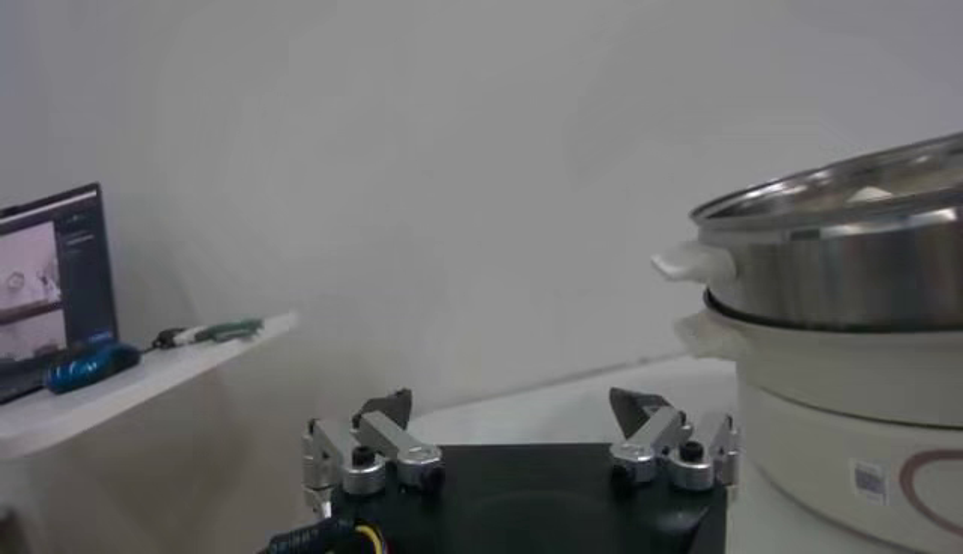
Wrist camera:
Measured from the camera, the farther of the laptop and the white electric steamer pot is the laptop.
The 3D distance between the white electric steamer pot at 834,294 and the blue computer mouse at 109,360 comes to 623 millimetres.
